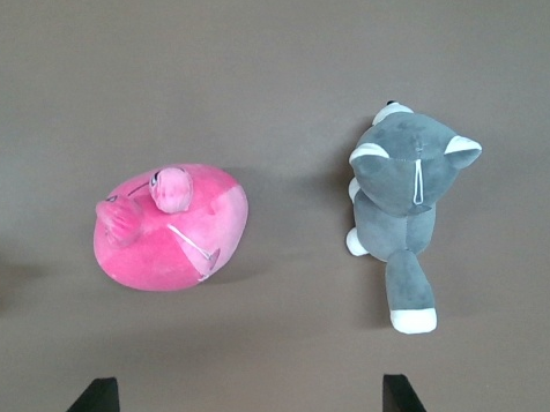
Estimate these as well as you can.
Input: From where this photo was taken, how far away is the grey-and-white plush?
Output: Maybe 48.0 cm.
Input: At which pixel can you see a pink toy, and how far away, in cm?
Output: (172,229), 46.9 cm
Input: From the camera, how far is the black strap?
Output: The camera can't see the black strap from here.
